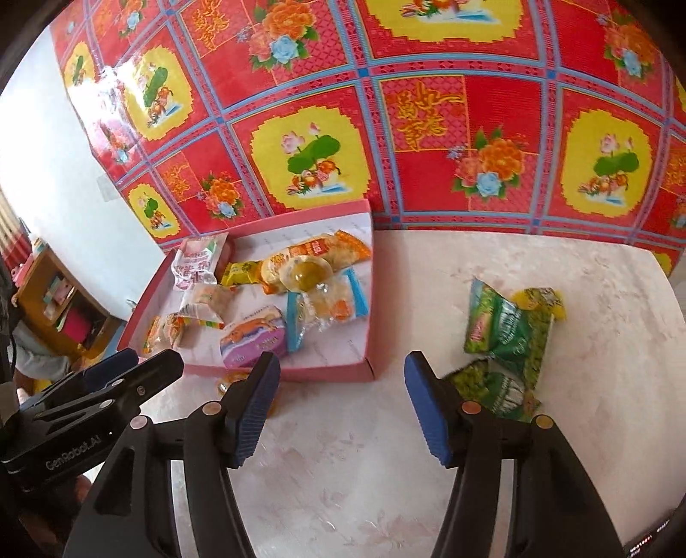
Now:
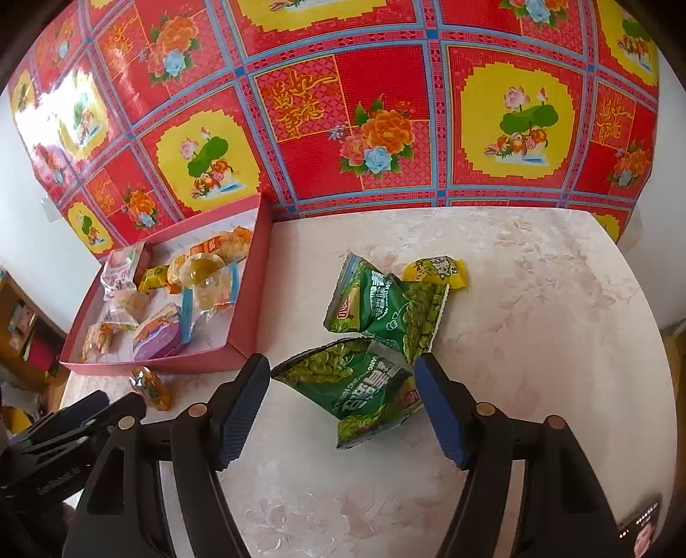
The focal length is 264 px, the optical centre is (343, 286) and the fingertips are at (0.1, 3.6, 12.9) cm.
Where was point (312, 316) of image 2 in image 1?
[429, 335]
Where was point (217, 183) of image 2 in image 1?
[319, 183]
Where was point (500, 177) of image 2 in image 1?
[586, 213]
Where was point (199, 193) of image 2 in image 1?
[296, 190]
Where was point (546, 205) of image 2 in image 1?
[617, 241]
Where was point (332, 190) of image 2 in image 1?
[439, 206]
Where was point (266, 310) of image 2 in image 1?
[382, 324]
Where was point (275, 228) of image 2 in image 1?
[376, 237]
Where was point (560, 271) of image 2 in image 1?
[629, 308]
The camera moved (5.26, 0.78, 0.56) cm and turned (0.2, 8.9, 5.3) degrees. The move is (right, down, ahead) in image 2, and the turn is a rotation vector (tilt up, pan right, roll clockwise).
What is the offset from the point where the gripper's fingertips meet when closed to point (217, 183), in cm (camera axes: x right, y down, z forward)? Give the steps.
Same point in image 1: (319, 183)
Lens distortion: too large to triangulate
Depth by eye ≈ 21.0 cm
Right of the camera ≈ -11.6 cm
Down from the camera ≈ -9.5 cm
From the fingertips = (right, down, depth) - fingertips = (-11.6, -9.5, 21.0) - (0.1, 3.6, 12.9) = (-11.7, -13.1, 8.1) cm
Would closing now pinch that exact spot? no
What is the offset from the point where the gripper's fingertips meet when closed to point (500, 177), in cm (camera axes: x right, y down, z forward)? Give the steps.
Same point in image 1: (586, 213)
Lens distortion: too large to triangulate
Depth by eye ≈ 17.7 cm
Right of the camera ≈ 13.1 cm
Down from the camera ≈ -9.1 cm
From the fingertips = (right, down, depth) - fingertips = (13.1, -9.1, 17.7) - (0.1, 3.6, 12.9) = (13.0, -12.7, 4.8) cm
Would closing now pinch that exact spot? no
